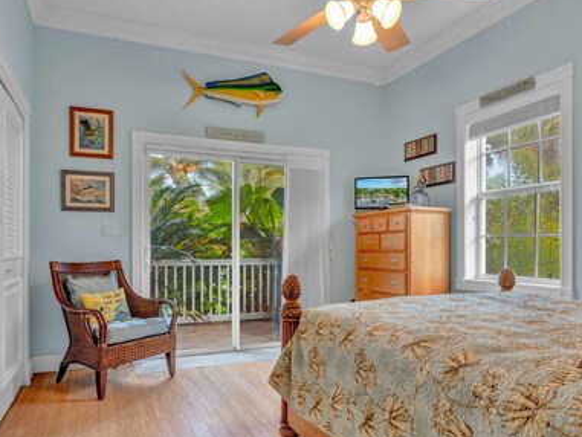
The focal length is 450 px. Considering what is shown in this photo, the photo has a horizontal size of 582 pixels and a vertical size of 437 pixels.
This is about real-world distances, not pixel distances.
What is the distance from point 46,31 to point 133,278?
2.11 metres

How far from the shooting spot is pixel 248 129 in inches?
171

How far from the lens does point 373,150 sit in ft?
16.2

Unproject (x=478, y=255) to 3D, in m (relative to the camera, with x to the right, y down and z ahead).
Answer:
(1.61, 0.33, 3.81)

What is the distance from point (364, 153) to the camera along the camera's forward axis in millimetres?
4888

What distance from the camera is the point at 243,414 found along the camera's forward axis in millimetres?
2636

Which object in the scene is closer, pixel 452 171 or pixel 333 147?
pixel 452 171

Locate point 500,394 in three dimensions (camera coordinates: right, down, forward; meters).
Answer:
(0.51, 0.43, 1.06)

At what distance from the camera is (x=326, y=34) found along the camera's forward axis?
4.08 metres

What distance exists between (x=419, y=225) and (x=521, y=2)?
1795 mm

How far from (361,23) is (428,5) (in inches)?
59.7

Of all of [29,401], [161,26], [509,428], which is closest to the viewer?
[509,428]

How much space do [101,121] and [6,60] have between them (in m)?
1.16

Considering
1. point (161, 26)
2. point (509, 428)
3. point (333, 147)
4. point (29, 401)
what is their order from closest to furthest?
point (509, 428) < point (29, 401) < point (161, 26) < point (333, 147)

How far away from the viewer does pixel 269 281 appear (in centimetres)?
484

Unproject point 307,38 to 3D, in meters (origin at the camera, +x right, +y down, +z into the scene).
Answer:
(0.15, -1.62, 4.17)

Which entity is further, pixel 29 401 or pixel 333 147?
pixel 333 147

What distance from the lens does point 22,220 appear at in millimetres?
3203

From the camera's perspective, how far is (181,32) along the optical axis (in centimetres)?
405

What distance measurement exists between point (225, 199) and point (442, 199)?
204cm

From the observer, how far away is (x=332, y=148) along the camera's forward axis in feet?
15.5

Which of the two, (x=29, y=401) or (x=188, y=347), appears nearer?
(x=29, y=401)

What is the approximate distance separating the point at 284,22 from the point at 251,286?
8.61 ft
